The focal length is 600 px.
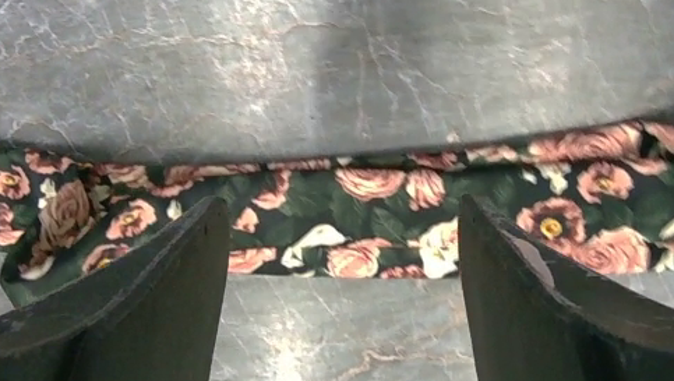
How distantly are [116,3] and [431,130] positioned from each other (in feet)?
0.38

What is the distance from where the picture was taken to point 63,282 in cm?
19.3

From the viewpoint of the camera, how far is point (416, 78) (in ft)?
0.67

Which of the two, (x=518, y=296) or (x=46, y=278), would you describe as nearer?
(x=518, y=296)

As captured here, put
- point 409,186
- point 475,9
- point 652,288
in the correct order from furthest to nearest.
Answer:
point 652,288
point 409,186
point 475,9

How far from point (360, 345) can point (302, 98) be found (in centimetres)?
11.1

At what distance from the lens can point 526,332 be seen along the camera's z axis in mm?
92

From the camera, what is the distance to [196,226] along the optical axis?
12.0cm

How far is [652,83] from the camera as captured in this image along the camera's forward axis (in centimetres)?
19.6

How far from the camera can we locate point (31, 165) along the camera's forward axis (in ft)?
0.74

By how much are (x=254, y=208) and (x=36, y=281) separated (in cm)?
7.3

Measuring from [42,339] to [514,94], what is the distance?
17.0cm

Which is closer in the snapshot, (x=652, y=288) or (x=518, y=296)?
(x=518, y=296)

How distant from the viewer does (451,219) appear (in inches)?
8.47

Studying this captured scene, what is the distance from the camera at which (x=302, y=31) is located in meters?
0.20

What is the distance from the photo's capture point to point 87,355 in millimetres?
70

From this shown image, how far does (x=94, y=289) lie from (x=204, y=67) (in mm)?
130

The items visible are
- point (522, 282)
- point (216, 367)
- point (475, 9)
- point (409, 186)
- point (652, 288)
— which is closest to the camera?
point (522, 282)

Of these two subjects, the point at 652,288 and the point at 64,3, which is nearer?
the point at 64,3

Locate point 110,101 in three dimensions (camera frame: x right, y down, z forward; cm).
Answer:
(-8.2, -3.3, 21.8)

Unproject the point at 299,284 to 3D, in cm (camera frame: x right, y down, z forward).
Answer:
(-1.5, 3.7, 24.8)

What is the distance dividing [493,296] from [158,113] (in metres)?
0.15

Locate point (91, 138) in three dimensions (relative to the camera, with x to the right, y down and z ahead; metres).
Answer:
(-0.092, -0.020, 0.226)
